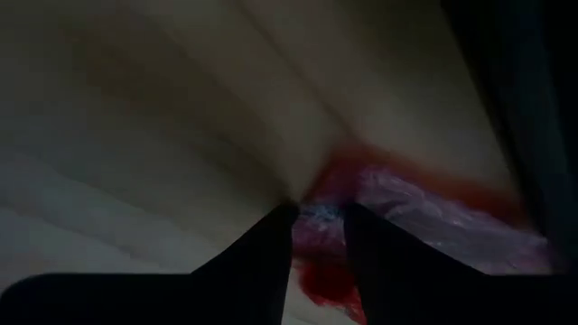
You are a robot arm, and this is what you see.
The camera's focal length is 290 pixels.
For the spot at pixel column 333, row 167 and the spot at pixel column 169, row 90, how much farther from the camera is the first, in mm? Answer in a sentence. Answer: The depth of the spot at pixel column 333, row 167 exceeds that of the spot at pixel column 169, row 90 by 20 millimeters.
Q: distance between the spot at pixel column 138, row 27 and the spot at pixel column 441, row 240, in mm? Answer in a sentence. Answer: The distance of the spot at pixel column 138, row 27 from the spot at pixel column 441, row 240 is about 125 millimeters.
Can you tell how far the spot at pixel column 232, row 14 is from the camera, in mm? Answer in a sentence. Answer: The camera is separated from the spot at pixel column 232, row 14 by 60 millimeters.
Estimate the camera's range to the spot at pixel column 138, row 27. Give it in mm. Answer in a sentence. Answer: The camera sees the spot at pixel column 138, row 27 at a depth of 60 millimeters.
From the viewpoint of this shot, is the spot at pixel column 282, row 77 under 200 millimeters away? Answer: Yes
